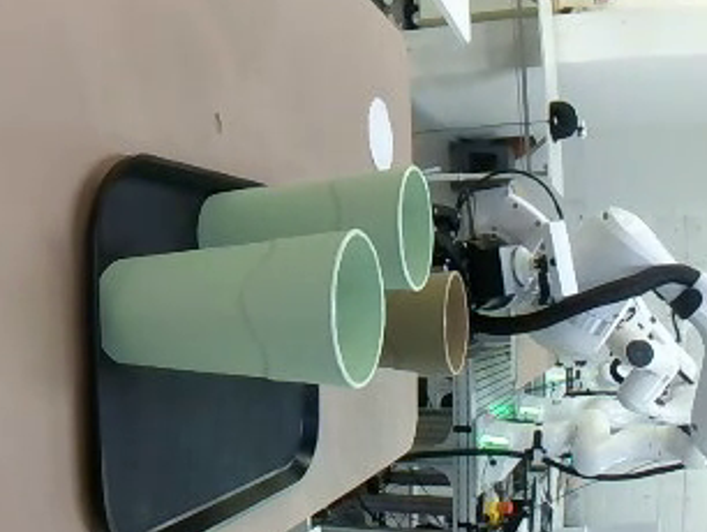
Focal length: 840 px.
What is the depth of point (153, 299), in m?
0.47
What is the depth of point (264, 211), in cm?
57.5
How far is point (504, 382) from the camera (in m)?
2.34
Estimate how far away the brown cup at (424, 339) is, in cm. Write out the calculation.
Real span ≈ 7.7 cm
Edges: (421, 373), (431, 279)
Apparent span = √((431 - 421)² + (373 - 279)²) = 95 px
Distance = focal length × real span / apparent span = 840 × 7.7 / 95 = 68.1 cm
